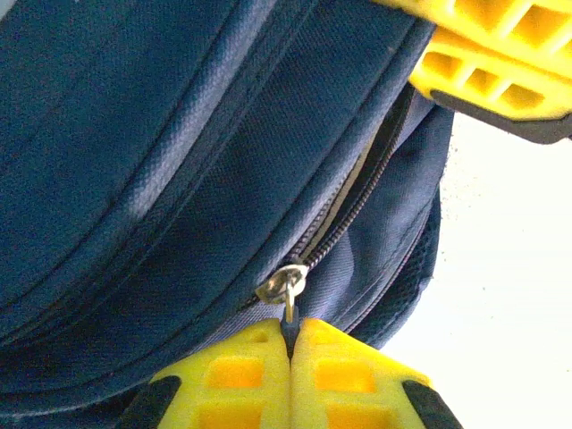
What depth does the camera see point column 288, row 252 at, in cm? 8 cm.
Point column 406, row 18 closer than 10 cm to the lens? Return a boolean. True
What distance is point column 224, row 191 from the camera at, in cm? 8 cm.
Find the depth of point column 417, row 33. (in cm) 8 cm.
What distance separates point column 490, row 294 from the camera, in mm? 258 mm.
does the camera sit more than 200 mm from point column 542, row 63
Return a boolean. False
